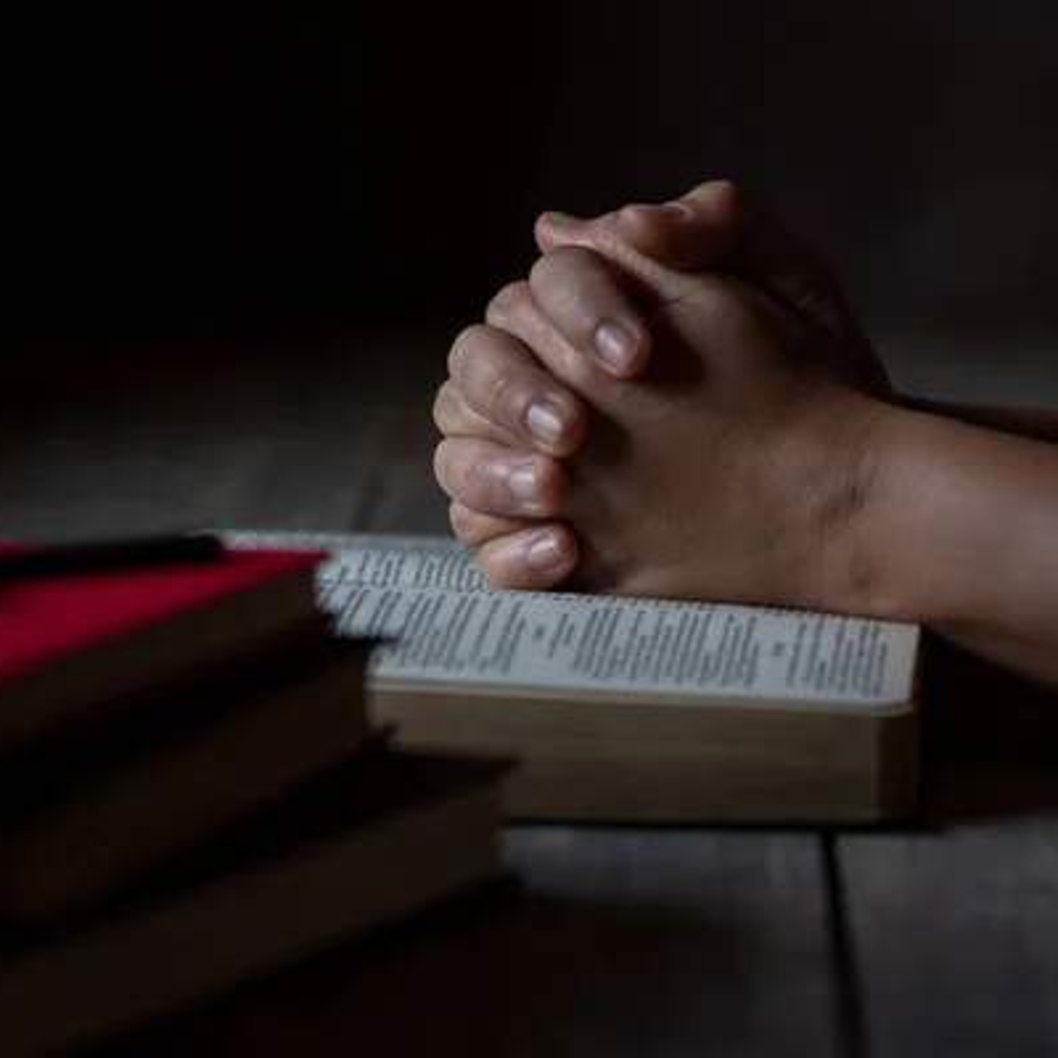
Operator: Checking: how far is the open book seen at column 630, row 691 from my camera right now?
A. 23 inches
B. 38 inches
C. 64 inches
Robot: B.
